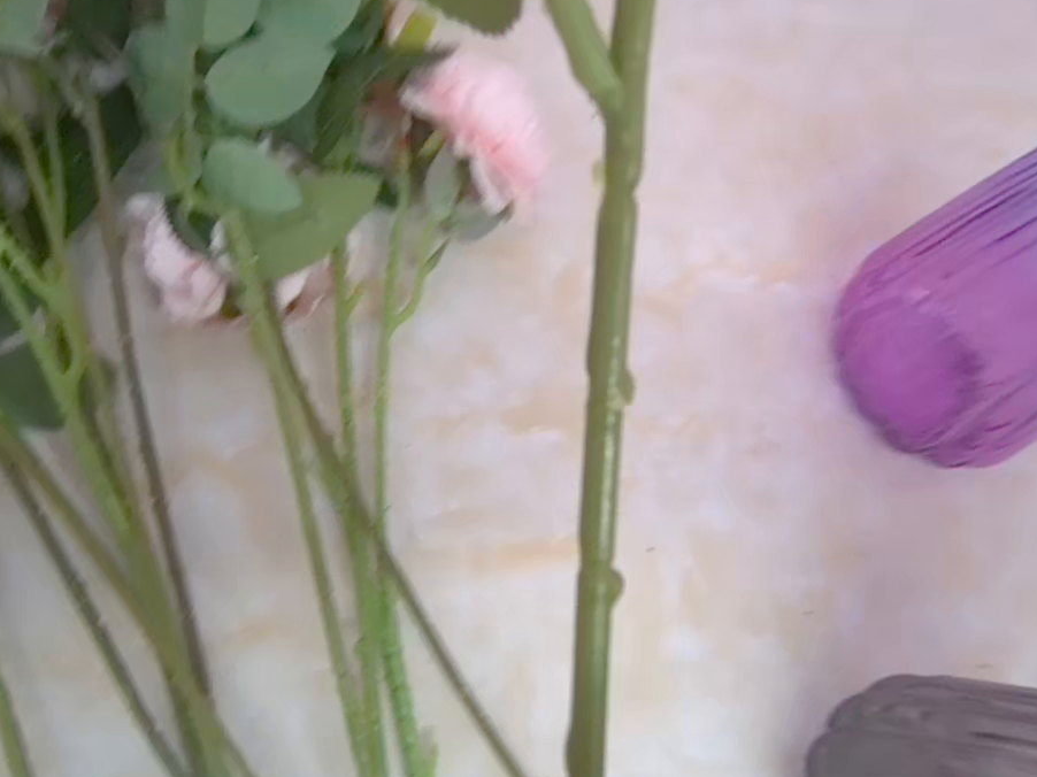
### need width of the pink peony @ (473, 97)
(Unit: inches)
1.5

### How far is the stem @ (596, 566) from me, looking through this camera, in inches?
3.3

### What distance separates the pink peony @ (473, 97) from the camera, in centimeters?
29.7

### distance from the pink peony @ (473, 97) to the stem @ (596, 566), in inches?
9.9

